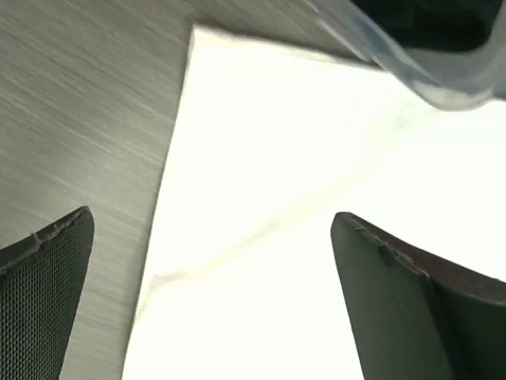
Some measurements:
Determine whether the grey bin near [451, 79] is within 10 centimetres of the end-effector fingertips. No
aligned with the cloth near [291, 137] within 5 centimetres? No
The cloth near [291, 137]: how far in front of the fingers, along the direction the hand points? Roughly is fine. Say it as you would aloud. Fourteen centimetres
